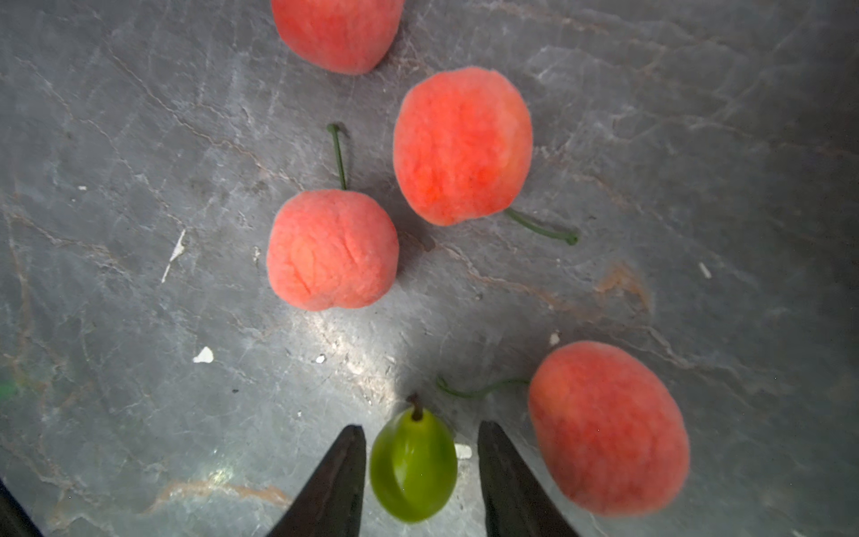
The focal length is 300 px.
TCP correction for the small green fruit located at column 413, row 455	0.1 cm to the left; 0.4 cm down
